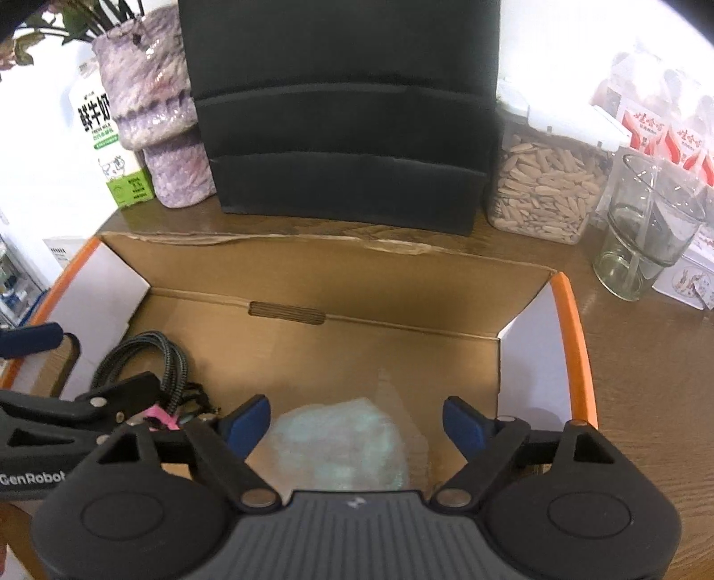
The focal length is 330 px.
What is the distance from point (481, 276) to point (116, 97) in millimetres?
371

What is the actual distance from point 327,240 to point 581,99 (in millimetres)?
306

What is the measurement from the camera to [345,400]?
0.191m

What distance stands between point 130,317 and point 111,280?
0.038 metres

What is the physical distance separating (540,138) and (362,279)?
6.82 inches

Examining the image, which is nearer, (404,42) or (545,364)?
(545,364)

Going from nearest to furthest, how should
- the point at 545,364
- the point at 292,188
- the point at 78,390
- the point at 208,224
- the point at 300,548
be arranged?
the point at 300,548 < the point at 545,364 < the point at 78,390 < the point at 292,188 < the point at 208,224

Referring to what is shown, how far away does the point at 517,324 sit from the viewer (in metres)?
0.177

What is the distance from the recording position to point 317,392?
19.6 cm

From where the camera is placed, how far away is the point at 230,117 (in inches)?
9.28

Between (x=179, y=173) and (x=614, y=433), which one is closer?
(x=614, y=433)

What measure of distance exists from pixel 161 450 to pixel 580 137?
290mm

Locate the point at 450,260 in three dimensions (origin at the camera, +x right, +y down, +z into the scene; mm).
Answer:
(48, -32, 165)

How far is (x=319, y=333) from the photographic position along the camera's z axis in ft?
0.724

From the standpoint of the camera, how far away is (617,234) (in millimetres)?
210

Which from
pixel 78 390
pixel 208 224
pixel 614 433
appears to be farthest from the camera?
pixel 208 224

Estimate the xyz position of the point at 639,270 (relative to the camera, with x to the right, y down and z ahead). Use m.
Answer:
(0.248, -0.046, 0.211)

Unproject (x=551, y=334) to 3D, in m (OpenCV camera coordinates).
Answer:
(0.092, 0.006, 0.139)

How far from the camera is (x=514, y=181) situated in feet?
0.759

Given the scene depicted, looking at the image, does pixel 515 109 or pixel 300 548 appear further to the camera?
pixel 515 109

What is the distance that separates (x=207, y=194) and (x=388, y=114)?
23.6 cm

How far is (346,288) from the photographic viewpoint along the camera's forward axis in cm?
20.4

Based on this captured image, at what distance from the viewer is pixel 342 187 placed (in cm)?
27.5
